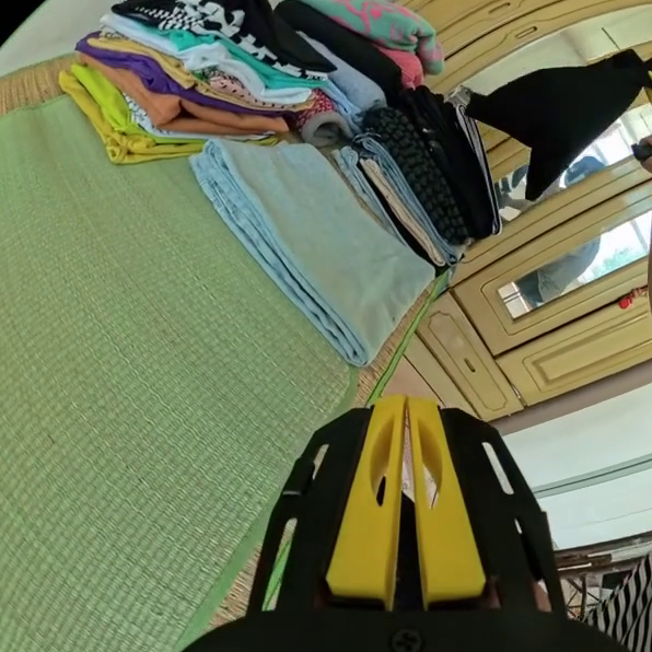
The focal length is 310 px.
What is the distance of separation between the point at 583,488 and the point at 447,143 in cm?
240.1

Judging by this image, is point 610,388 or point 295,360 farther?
point 610,388

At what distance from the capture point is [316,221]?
1.965 ft

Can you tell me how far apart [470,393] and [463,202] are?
1390 mm

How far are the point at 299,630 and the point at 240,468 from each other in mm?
316

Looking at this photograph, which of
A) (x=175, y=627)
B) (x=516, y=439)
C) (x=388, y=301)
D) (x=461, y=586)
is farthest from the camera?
(x=516, y=439)

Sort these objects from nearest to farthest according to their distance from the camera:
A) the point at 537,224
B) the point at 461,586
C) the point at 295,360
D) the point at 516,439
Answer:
the point at 461,586 < the point at 295,360 < the point at 537,224 < the point at 516,439

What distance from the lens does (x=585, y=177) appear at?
3.322ft

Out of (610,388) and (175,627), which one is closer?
(175,627)

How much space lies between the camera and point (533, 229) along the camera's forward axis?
1237 millimetres

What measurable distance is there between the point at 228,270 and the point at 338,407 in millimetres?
270

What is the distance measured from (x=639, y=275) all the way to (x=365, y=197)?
1.334 meters

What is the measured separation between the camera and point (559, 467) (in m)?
1.563

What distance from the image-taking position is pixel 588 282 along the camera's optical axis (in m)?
1.169

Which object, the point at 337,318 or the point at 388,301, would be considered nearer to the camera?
the point at 337,318

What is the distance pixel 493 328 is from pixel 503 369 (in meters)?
0.279

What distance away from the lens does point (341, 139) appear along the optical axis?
3.249ft

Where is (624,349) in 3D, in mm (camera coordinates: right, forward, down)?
(1582, 1151, 14)

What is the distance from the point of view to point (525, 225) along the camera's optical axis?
125.1 cm

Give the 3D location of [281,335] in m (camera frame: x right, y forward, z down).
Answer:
(-0.067, 0.476, 0.012)

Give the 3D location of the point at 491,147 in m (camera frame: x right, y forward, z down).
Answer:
(0.670, 1.179, -0.863)

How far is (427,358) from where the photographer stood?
1891 millimetres

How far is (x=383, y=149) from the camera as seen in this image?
0.887 m
